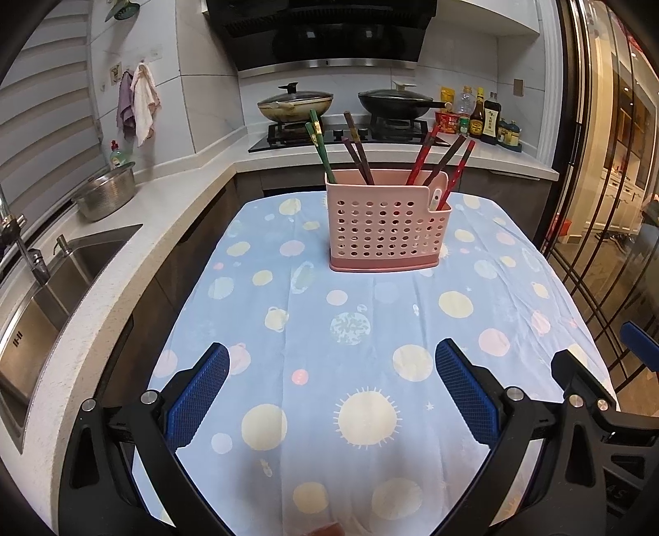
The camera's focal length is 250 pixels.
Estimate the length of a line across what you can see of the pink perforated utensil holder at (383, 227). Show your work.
Physical size ~ 15.9 cm
Opposite edges: (388, 169), (389, 271)
Size in pixels = sqrt((389 - 388)**2 + (271 - 169)**2) = 102 px
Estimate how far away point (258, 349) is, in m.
0.30
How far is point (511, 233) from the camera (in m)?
0.47
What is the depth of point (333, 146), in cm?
79.3
